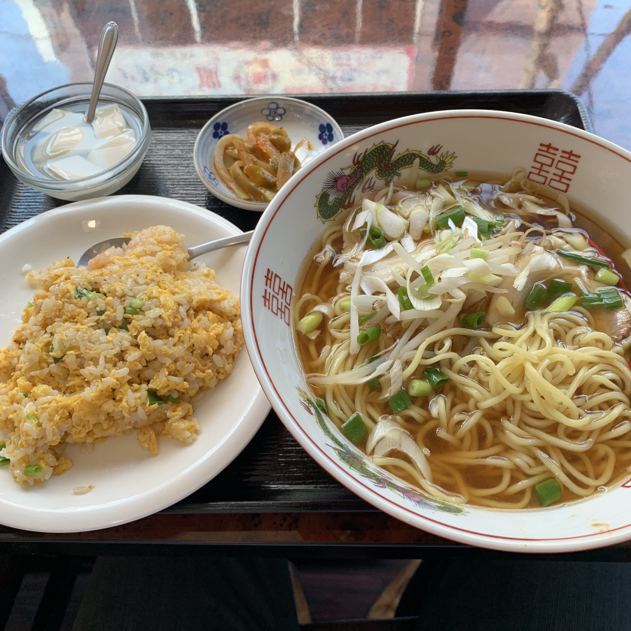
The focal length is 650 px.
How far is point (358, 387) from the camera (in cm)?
30.9
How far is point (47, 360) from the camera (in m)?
0.337
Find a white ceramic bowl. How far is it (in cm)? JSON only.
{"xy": [256, 111], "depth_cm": 45.6}
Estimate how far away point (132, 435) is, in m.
0.337
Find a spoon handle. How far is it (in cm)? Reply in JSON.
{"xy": [101, 65], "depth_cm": 43.4}
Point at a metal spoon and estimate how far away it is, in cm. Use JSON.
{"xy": [191, 250], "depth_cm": 39.0}
